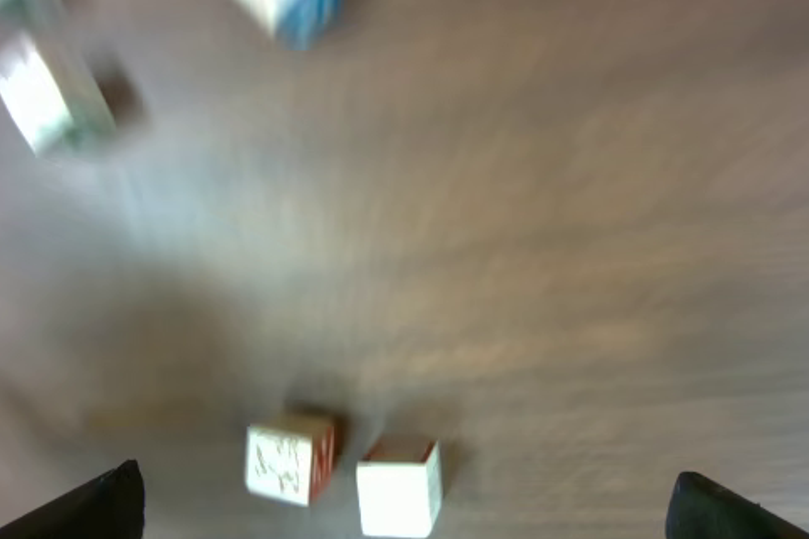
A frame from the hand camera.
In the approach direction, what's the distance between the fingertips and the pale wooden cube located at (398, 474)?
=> Approx. 10.6 cm
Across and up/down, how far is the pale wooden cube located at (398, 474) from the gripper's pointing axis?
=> 0.4 cm left, 9.2 cm down
